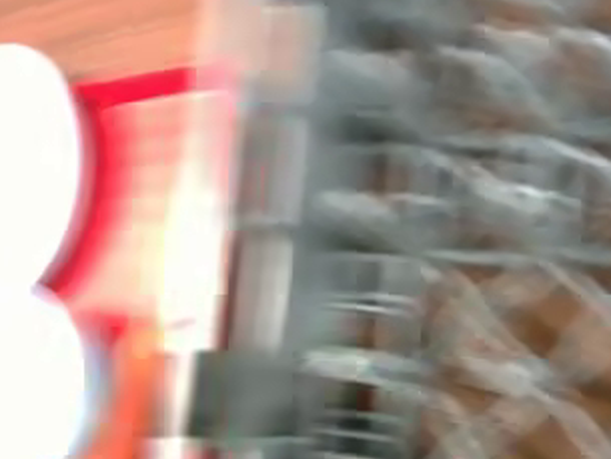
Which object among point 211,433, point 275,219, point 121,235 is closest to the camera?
point 211,433

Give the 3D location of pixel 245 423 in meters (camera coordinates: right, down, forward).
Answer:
(-0.022, 0.073, 0.243)

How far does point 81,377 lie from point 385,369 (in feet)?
0.509

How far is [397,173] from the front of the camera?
0.308m

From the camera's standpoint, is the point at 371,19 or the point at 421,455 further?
the point at 371,19

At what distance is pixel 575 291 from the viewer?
0.253m

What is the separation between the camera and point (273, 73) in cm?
26.3

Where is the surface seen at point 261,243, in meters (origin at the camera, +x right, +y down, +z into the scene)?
(-0.017, 0.006, 0.260)

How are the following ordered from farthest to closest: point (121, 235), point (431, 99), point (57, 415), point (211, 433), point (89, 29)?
point (89, 29) → point (121, 235) → point (57, 415) → point (431, 99) → point (211, 433)

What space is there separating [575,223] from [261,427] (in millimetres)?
151

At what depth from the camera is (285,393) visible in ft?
0.864

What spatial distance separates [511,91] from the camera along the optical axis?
11.32 inches

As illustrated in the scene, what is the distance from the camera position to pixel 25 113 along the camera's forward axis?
0.454 metres

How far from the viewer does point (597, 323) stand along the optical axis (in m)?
0.246

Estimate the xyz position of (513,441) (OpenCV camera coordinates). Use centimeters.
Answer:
(8.4, 8.6, 25.3)

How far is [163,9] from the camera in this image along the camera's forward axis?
0.449 meters

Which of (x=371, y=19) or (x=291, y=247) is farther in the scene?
(x=371, y=19)

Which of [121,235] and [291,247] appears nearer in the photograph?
[291,247]

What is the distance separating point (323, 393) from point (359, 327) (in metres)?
0.034

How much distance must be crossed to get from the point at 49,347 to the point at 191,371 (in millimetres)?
158

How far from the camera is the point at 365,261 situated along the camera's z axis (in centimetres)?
30.3

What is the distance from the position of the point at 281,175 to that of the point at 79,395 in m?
0.157

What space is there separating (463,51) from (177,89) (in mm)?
186
